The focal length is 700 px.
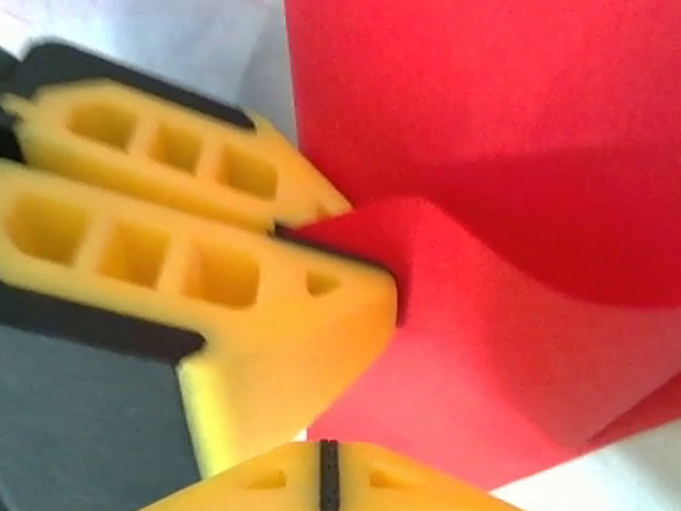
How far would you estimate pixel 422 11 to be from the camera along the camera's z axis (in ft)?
0.320

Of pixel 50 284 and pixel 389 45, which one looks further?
pixel 389 45

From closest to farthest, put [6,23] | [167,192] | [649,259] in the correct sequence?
1. [649,259]
2. [167,192]
3. [6,23]

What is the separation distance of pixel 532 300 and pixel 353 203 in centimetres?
3.7

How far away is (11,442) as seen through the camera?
0.095m

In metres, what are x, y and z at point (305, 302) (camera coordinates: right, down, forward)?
(-0.005, 0.006, 0.097)

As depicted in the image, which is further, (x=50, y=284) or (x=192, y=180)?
(x=192, y=180)

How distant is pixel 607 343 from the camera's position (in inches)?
3.43

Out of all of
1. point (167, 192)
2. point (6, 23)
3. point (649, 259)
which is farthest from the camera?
point (6, 23)

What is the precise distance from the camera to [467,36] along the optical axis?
0.093 m

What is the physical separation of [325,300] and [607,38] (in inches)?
1.94

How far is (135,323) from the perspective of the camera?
3.31 inches

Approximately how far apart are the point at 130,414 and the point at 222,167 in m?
0.043

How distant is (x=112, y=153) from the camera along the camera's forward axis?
0.333ft

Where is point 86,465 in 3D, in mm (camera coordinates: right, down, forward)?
(-36, 30, 98)

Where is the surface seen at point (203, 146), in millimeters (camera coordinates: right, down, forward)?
(-22, -18, 112)

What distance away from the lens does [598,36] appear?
0.081m

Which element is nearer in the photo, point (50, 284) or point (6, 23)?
point (50, 284)

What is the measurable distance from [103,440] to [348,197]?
0.179 ft

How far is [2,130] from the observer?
97mm

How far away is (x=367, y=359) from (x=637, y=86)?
56 mm

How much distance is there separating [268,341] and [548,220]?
0.040 metres

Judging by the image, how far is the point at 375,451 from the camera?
0.086 metres
